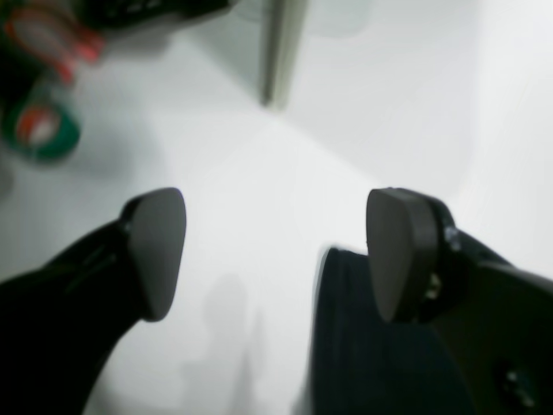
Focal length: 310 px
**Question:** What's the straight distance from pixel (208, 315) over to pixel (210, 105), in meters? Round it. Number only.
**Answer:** 0.19

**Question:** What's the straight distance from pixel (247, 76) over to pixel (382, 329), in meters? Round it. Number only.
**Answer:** 0.26

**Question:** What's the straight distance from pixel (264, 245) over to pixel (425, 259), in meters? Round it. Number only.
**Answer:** 0.20

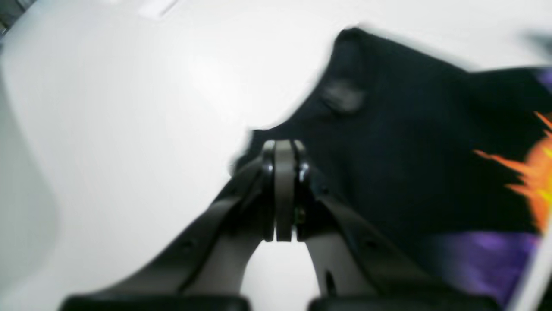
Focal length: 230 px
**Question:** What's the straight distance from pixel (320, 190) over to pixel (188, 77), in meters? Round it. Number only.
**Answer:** 0.30

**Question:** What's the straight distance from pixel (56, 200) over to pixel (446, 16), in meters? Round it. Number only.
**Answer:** 0.50

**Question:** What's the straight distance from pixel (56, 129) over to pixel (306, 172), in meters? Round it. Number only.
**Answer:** 0.44

